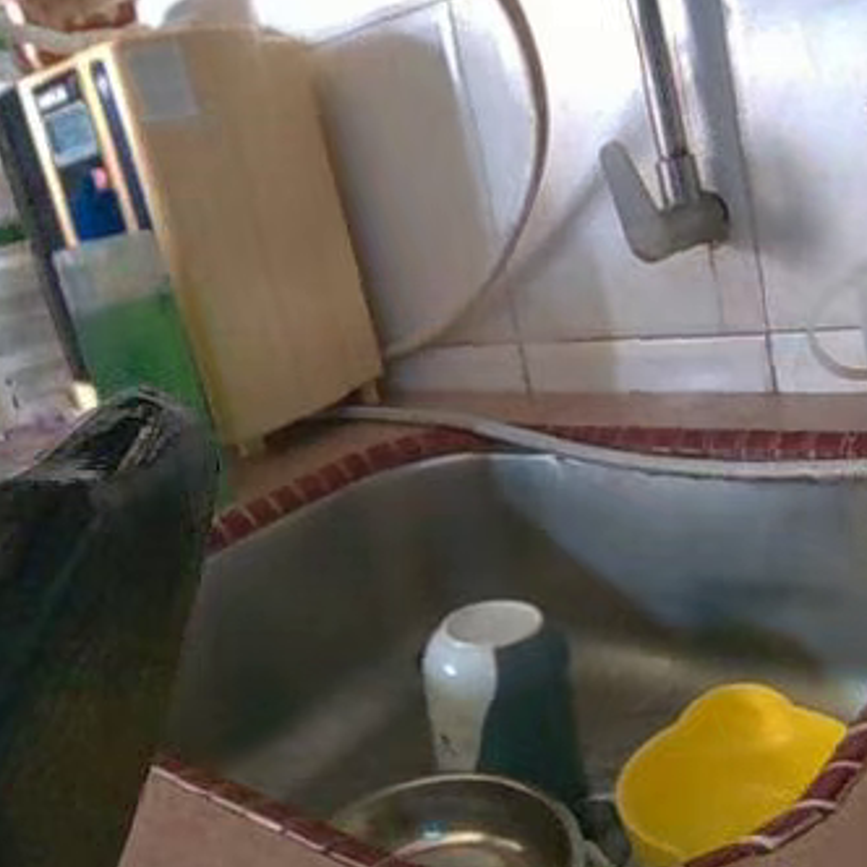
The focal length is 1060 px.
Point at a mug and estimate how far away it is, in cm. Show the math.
Pixel: (492, 667)
Edge pixels: (487, 601), (511, 777)
Span in the image = sqrt((511 - 487)^2 + (777 - 601)^2) = 178 px
Real span: about 9.1 cm
Distance = focal length * real span / span in the image = 1060 * 9.1 / 178 = 54.2 cm
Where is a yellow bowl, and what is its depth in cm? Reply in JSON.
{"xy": [742, 753], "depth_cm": 47.8}
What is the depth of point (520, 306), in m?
0.735
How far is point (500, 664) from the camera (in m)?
0.529
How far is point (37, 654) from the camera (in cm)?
6.3
